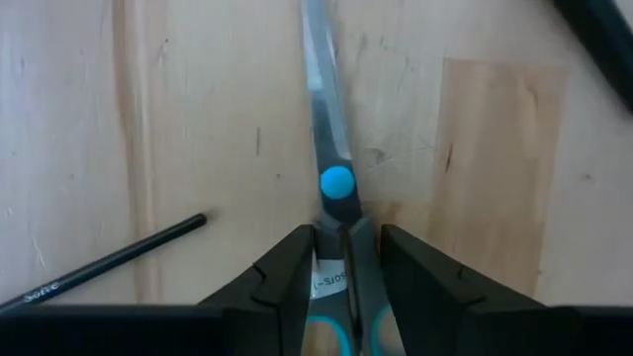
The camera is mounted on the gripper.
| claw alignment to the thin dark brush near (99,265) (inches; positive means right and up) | [-3.3, -0.3] |
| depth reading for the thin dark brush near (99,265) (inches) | 4.1 |
